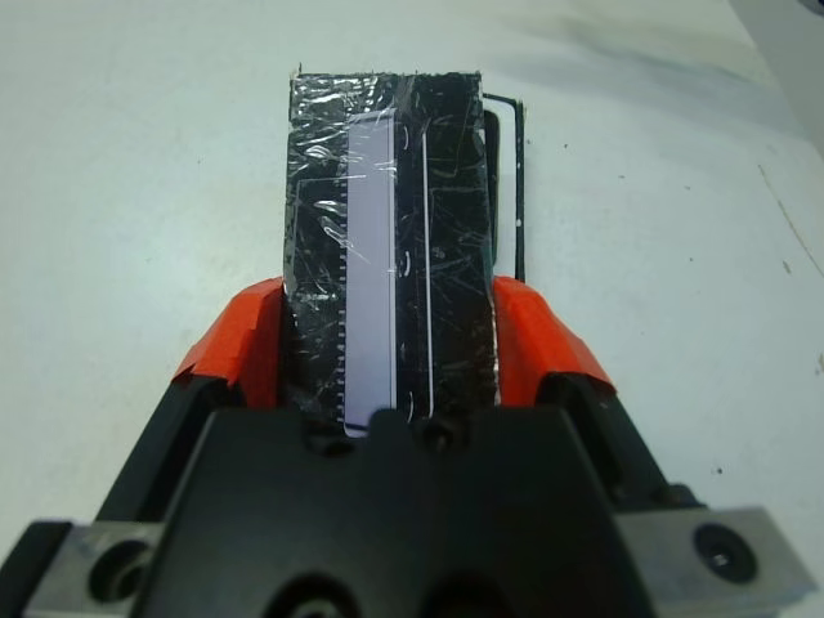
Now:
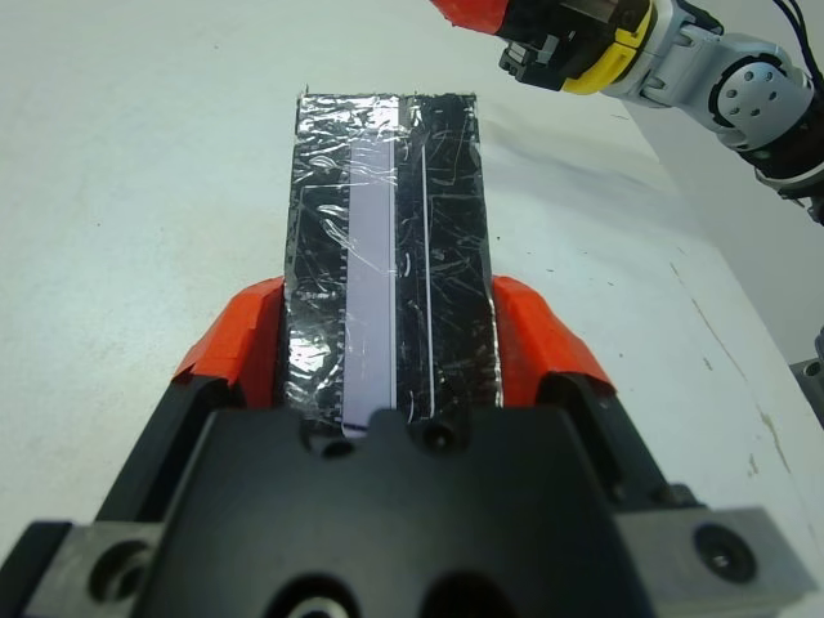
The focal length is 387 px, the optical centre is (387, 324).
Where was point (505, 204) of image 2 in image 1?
[572, 109]
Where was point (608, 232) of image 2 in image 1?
[690, 132]
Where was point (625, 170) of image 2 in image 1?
[717, 60]
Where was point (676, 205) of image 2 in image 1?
[774, 98]
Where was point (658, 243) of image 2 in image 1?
[748, 142]
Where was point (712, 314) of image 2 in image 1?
[799, 217]
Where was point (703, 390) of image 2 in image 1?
[775, 293]
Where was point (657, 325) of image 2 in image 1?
[734, 228]
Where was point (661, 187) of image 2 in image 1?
[758, 78]
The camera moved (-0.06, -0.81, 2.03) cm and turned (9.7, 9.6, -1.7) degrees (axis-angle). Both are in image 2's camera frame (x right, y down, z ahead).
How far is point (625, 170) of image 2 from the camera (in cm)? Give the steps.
Same point in image 1: (717, 60)
Lens distortion: too large to triangulate
Estimated depth ~ 30.5 cm
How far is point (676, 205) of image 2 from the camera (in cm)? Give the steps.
Same point in image 1: (774, 98)
Lens distortion: too large to triangulate
Estimated depth ~ 28.9 cm
